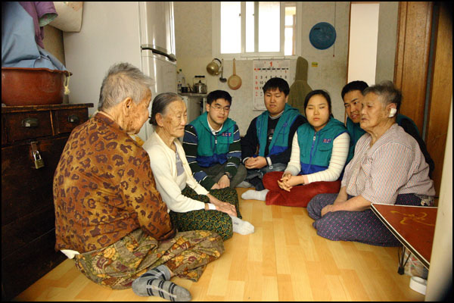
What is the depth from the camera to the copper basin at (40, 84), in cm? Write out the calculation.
Opposite edges: (1, 85), (65, 87)
True size across the line of sight ≈ 31.7 cm
Size in the image = √((65 - 1)² + (87 - 85)²) = 64 px
Focal length ≈ 300 px
Distance = focal length × true size / size in the image = 300 × 31.7 / 64 = 148.6 cm
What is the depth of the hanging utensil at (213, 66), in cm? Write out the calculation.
Opposite edges: (215, 57), (215, 76)
True size across the line of sight ≈ 33.2 cm
Size in the image = 76 - 57 = 19 px
Distance = focal length × true size / size in the image = 300 × 33.2 / 19 = 524.2 cm
